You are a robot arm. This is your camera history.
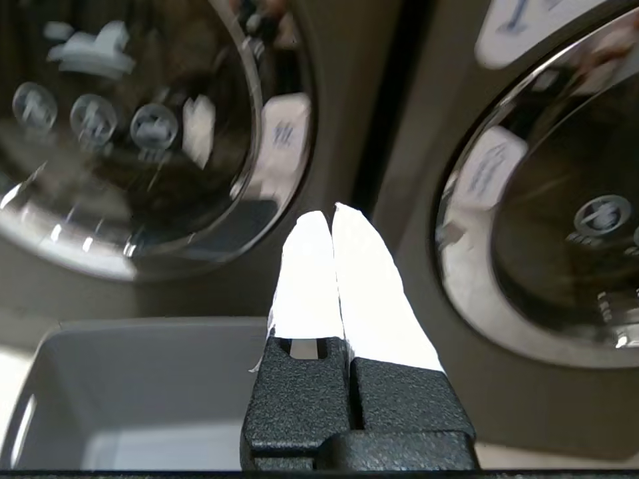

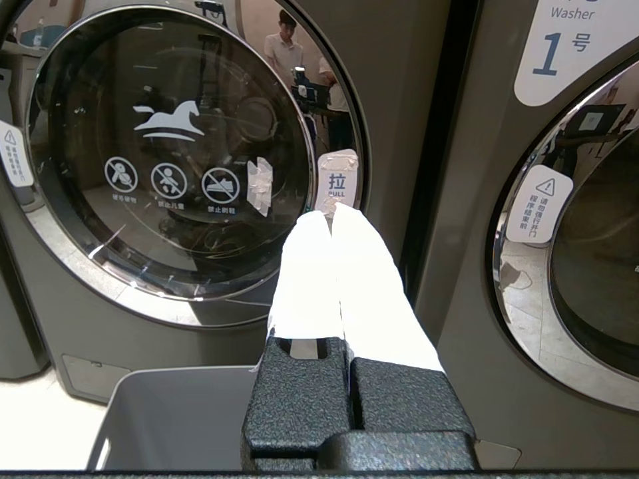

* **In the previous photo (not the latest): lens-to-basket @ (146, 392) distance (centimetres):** 71.1
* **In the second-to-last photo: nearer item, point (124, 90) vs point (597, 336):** point (124, 90)
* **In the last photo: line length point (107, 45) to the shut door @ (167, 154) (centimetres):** 15.0
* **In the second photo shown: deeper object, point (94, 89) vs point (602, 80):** point (94, 89)
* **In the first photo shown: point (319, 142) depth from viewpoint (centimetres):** 53.6
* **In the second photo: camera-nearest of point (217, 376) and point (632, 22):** point (632, 22)
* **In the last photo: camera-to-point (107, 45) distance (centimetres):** 52.5
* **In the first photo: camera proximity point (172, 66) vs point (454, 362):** point (172, 66)
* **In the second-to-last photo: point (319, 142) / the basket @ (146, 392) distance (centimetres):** 50.7
